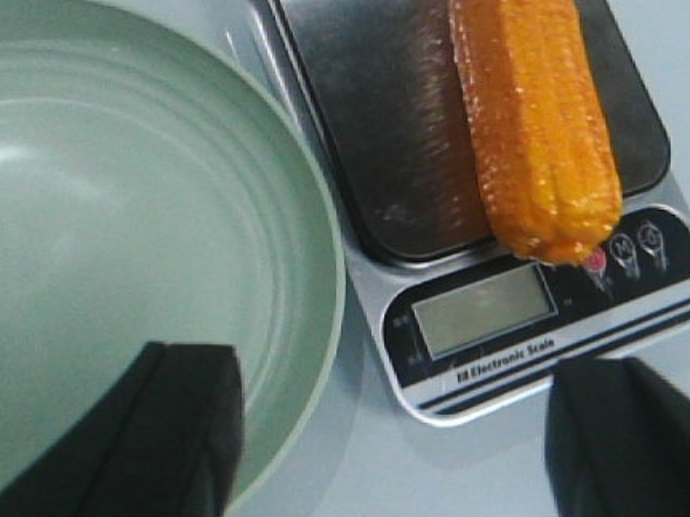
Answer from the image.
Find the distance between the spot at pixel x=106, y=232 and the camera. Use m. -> It's 0.278 metres away.
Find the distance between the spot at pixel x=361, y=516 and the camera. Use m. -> It's 0.280 metres away.
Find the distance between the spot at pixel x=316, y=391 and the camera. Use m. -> It's 0.258 metres away.
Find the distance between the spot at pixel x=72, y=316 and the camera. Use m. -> It's 0.268 metres away.
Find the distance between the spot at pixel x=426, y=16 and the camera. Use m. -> It's 0.294 metres away.
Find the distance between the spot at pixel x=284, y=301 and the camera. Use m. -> It's 0.280 metres away.
